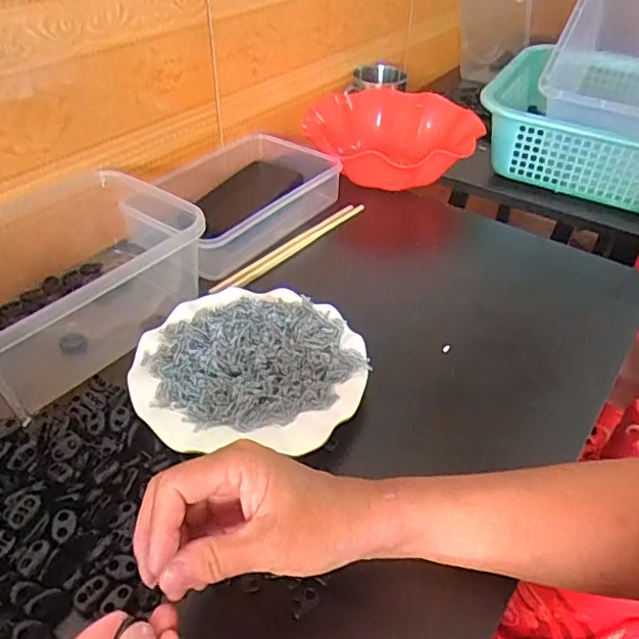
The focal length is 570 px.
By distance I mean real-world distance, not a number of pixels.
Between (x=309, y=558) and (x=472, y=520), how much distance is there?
0.095 metres

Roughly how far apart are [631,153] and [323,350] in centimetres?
43.7

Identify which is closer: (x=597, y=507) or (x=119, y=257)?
(x=597, y=507)

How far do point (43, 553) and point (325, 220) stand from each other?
1.504 feet

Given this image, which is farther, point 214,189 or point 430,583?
point 214,189

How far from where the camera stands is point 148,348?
0.475 metres

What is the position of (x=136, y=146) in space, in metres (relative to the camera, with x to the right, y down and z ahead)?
(-0.197, -0.186, 0.618)

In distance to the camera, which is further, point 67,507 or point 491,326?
point 491,326

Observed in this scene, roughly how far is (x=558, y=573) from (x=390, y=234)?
46.0 centimetres

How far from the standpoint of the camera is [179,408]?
43.8 centimetres

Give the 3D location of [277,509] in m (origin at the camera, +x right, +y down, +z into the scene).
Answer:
(-0.021, 0.096, 0.289)

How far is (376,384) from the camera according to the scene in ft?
1.588

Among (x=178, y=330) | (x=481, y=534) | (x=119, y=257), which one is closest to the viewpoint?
(x=481, y=534)

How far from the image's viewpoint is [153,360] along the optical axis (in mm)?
468

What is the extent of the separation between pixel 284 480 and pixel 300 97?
0.662 m

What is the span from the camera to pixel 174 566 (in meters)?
0.284

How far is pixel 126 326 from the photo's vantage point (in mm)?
527

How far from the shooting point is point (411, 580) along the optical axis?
0.345 meters

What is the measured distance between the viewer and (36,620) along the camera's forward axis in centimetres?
31.9

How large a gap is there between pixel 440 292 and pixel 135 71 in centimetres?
42.0

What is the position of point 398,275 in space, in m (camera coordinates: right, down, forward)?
(0.099, -0.055, 0.717)

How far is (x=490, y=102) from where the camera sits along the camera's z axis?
0.712 m

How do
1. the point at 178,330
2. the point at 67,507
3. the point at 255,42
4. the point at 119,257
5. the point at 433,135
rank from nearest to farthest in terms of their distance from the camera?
the point at 67,507 < the point at 178,330 < the point at 119,257 < the point at 255,42 < the point at 433,135
